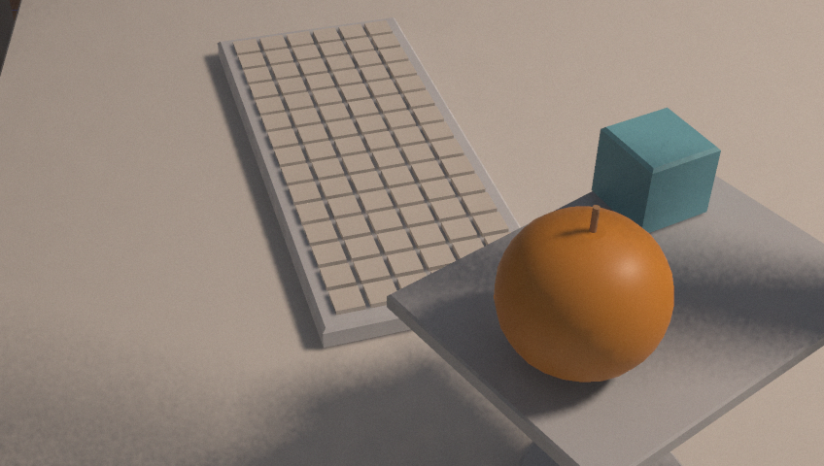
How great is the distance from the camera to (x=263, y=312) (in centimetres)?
63.1

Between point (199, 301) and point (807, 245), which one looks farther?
point (199, 301)

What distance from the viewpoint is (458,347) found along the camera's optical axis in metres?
0.432

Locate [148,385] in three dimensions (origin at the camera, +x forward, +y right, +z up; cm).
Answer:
(58.8, -13.3, -7.7)

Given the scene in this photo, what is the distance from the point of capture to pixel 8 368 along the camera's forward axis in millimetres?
595

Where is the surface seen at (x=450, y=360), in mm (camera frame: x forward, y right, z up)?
(433, 14, -47)

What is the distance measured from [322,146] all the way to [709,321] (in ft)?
1.095

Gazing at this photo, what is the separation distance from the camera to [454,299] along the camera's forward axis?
452 mm

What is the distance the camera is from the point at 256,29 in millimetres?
860

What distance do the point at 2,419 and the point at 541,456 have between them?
0.261 meters

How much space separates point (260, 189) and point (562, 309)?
0.361m

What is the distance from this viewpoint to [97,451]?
0.555m

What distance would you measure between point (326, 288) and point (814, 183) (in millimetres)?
320

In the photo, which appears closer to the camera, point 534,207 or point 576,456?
point 576,456

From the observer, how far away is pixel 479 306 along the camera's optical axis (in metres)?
0.450

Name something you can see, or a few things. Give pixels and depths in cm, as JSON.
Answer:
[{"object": "block", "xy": [655, 169], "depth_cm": 46.2}]

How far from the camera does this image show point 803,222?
2.293 feet

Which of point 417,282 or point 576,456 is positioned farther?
point 417,282
